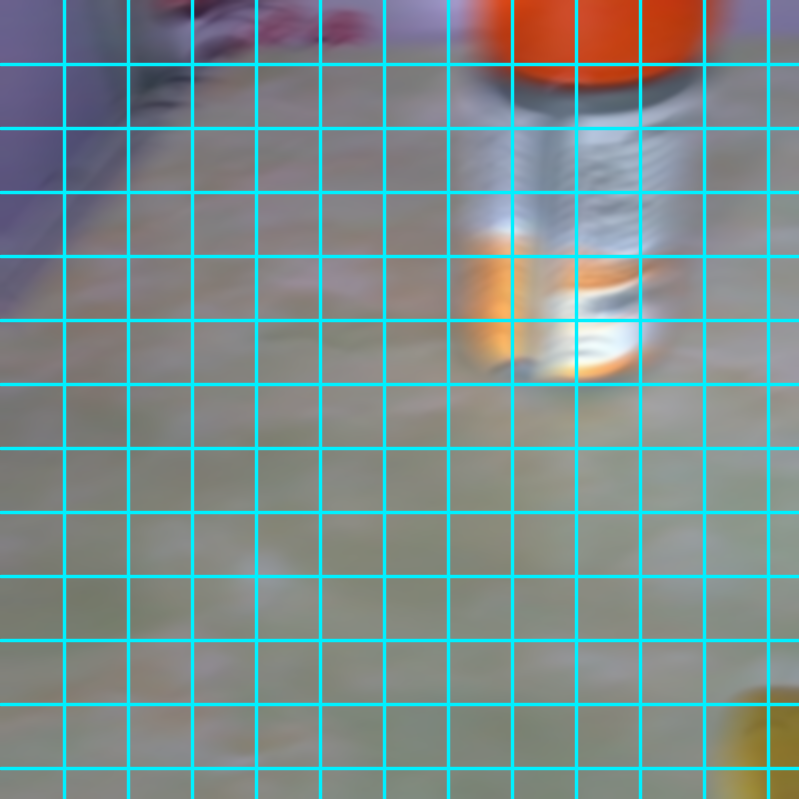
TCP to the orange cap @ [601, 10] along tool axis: 11.5 centimetres
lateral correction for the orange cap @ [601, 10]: 5.6 centimetres right
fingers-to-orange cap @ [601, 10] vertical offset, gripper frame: 6.3 centimetres up
